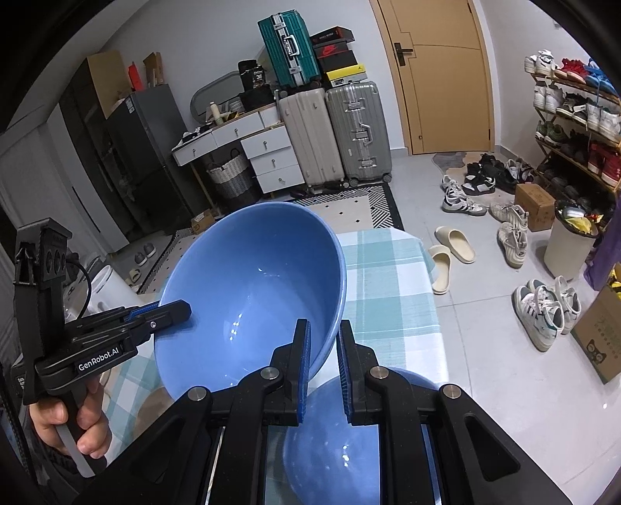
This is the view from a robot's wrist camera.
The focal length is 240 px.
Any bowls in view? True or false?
true
